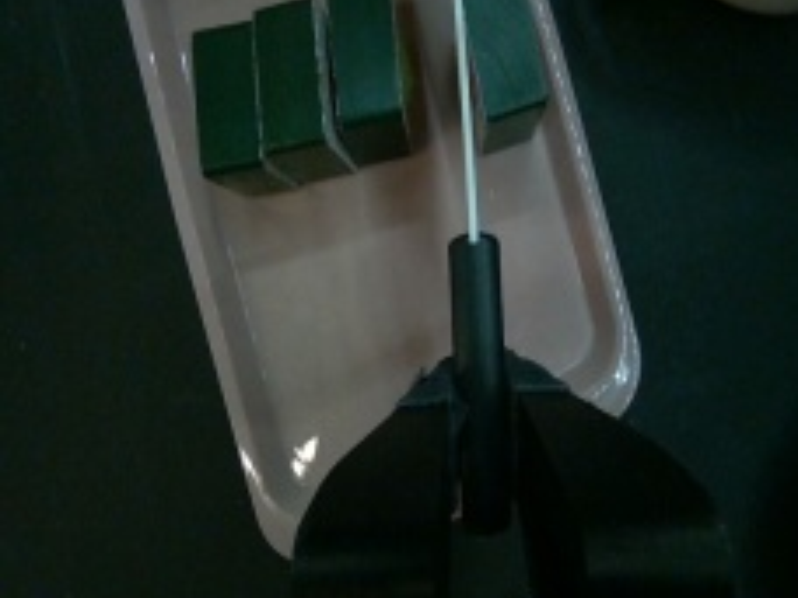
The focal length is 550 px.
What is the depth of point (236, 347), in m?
0.209
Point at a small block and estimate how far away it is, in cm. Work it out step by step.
Location: (369, 64)
Endpoints: (333, 73), (403, 67)
Span in the image = √((403 − 333)² + (73 − 67)²) = 70 px
Actual span ≈ 2.2 cm
Depth = focal length × actual span / span in the image = 550 × 2.2 / 70 = 17.3 cm
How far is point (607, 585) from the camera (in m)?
0.072
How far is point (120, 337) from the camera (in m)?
0.225
